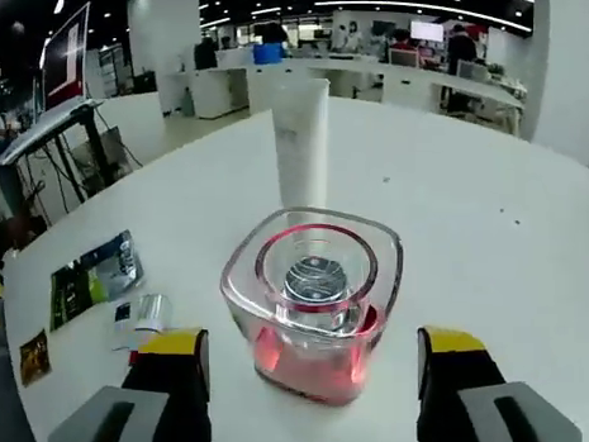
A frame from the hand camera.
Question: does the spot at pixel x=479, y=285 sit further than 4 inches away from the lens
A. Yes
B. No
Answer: A. Yes

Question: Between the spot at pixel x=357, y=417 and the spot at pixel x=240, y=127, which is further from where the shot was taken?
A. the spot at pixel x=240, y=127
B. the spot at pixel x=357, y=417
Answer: A. the spot at pixel x=240, y=127

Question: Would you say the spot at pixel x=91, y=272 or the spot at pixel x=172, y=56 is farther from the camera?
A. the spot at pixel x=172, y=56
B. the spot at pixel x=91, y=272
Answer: A. the spot at pixel x=172, y=56

